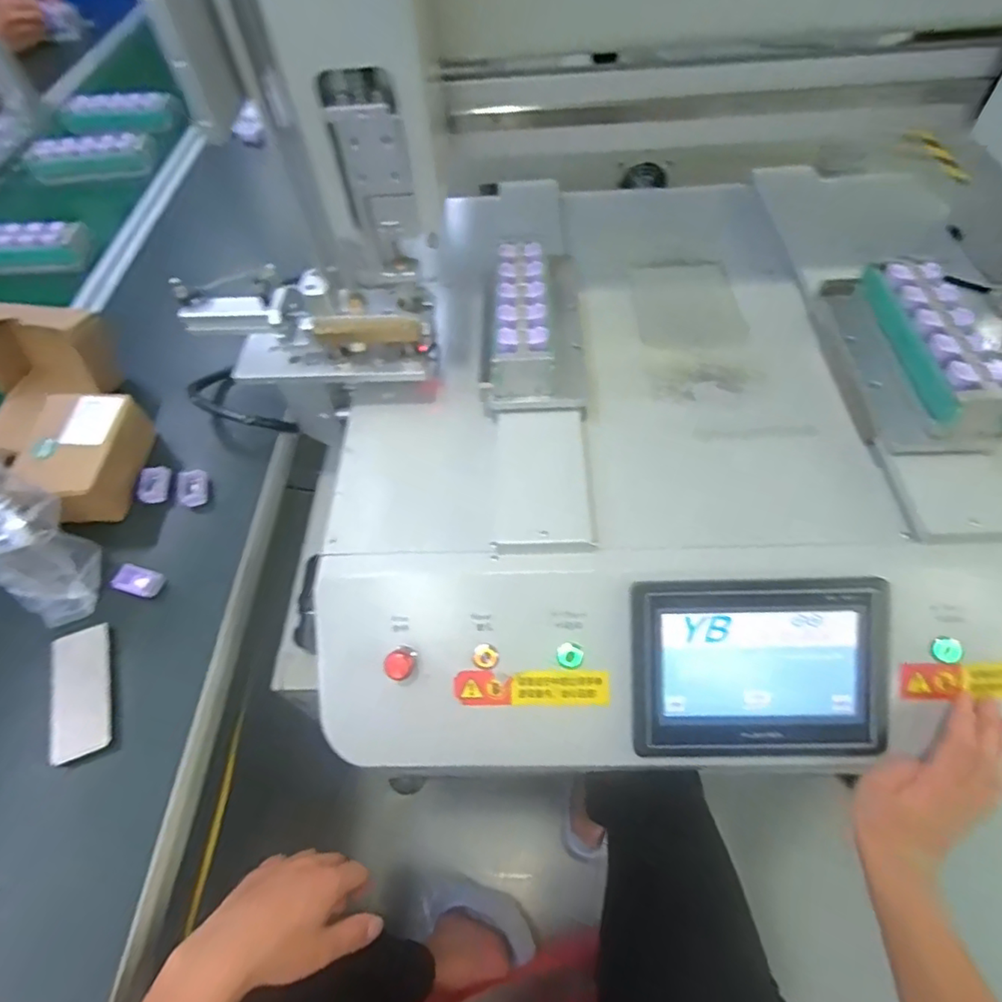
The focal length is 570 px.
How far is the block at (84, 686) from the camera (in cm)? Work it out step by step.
Endpoints: (80, 630), (80, 759)
True size ≈ 10.8 cm
Size in pixels = 759 - 630 = 129 px
Depth = focal length · true size / size in pixels = 570 · 10.8 / 129 = 47.7 cm
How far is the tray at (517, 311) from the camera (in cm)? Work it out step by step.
Endpoints: (525, 241), (520, 401)
True size ≈ 15.7 cm
Size in pixels = √((525 - 520)² + (401 - 241)²) = 160 px
Depth = focal length · true size / size in pixels = 570 · 15.7 / 160 = 55.9 cm
